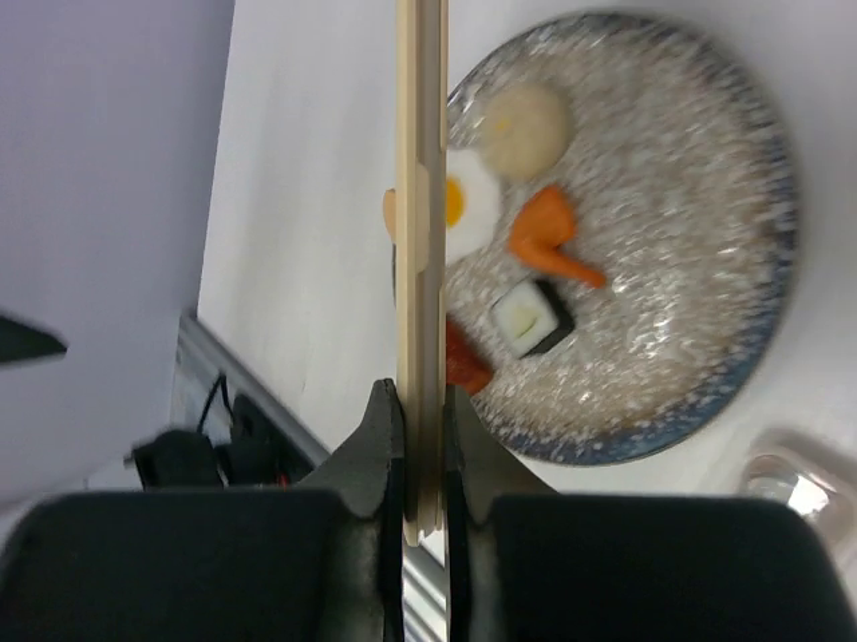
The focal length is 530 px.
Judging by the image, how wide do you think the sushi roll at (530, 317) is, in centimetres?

Just about 4.3 centimetres.

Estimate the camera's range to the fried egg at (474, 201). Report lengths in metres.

Close to 0.367 metres.

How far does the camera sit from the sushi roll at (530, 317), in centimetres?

32.7 centimetres, roughly.

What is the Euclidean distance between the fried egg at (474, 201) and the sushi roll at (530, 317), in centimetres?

Looks like 9.7 centimetres.

